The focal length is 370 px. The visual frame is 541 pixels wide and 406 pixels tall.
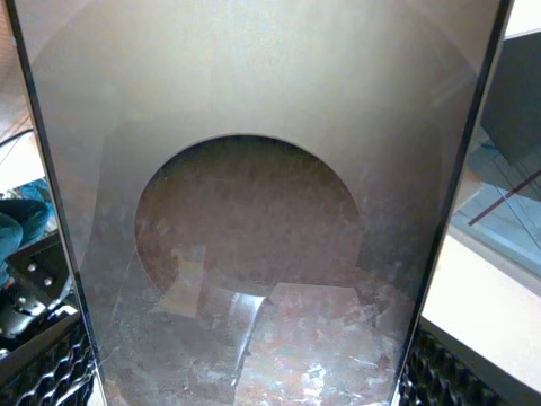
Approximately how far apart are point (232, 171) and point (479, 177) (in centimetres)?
111.1

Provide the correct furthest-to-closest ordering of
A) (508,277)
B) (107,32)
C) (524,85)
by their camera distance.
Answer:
1. (508,277)
2. (524,85)
3. (107,32)

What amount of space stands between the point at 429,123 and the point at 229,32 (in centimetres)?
4.3

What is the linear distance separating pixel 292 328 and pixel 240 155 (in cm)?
4.6

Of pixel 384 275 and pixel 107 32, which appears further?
pixel 384 275

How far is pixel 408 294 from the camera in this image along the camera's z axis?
0.091 meters

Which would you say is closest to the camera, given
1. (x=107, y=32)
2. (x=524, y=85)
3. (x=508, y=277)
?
(x=107, y=32)

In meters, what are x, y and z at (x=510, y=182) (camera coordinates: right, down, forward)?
(0.659, -0.058, 1.040)

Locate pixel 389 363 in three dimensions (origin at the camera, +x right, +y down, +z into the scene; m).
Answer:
(0.031, 0.042, 0.097)

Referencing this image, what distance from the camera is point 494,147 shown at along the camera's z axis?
3.272ft

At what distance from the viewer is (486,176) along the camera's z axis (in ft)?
3.363

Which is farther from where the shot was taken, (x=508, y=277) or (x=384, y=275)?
(x=508, y=277)

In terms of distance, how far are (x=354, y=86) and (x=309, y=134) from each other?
13 millimetres

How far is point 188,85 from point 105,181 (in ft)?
0.092

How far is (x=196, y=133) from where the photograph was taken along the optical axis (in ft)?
0.243

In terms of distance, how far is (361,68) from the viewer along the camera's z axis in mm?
71

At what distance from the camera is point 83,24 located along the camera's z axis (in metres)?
0.065

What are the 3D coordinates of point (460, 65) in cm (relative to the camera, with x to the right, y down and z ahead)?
(3.6, -2.6, 7.1)

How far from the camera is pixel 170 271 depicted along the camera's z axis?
86 millimetres

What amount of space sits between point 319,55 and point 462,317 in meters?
1.861

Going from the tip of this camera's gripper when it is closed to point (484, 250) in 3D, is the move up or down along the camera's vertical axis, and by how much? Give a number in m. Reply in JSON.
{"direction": "down", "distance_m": 0.187}

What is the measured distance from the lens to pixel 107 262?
0.085 m

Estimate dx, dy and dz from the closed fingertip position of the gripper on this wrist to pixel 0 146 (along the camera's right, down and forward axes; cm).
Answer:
(-37.5, -11.4, 39.6)

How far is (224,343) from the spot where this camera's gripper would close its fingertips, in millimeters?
6

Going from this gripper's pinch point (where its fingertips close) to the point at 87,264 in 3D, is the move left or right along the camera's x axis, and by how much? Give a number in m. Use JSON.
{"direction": "left", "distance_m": 0.037}

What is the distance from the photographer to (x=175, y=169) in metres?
0.077

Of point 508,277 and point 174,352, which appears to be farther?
point 508,277
